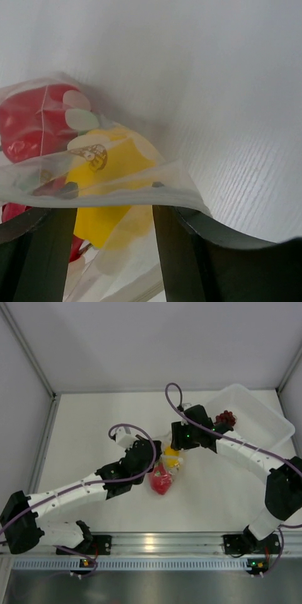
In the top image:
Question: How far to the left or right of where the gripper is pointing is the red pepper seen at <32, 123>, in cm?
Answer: Left: 7.8 centimeters.

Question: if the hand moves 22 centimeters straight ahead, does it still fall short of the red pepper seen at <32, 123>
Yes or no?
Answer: No.

